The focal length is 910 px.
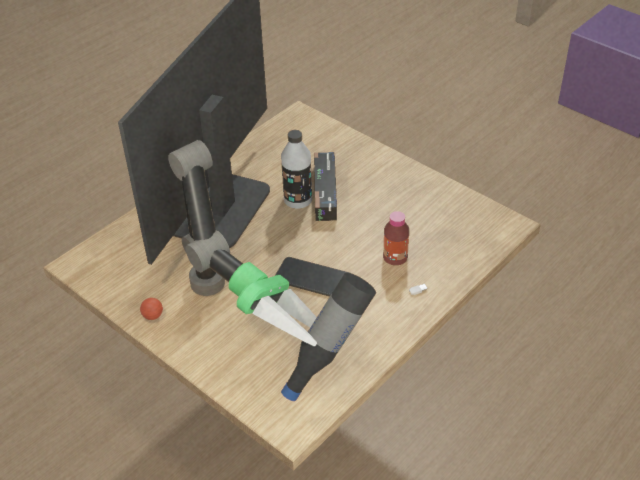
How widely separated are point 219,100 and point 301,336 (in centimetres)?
55.5

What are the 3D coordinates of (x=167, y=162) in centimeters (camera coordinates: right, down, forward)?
(-28.1, -14.3, 168.5)

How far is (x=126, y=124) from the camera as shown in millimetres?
1513

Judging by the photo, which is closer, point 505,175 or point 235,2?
point 235,2

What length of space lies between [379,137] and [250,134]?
1.138m

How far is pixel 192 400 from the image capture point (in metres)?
2.417

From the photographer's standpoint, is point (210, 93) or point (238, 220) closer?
point (210, 93)

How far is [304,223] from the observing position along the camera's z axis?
75.88 inches

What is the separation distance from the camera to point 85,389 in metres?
2.450

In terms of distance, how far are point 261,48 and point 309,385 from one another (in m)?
0.762

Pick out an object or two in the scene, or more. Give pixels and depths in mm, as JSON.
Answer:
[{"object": "bottle", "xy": [396, 239], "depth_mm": 1782}]

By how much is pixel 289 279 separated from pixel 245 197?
0.266 meters

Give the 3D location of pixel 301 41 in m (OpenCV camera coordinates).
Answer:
(-0.075, -0.803, 3.693)

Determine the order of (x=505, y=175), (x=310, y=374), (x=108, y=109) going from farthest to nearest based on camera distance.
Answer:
(x=108, y=109) > (x=505, y=175) > (x=310, y=374)

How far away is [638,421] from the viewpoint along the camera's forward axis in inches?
92.17

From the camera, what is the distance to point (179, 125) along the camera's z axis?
1694 mm

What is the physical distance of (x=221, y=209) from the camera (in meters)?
1.918

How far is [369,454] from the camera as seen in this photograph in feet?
7.500
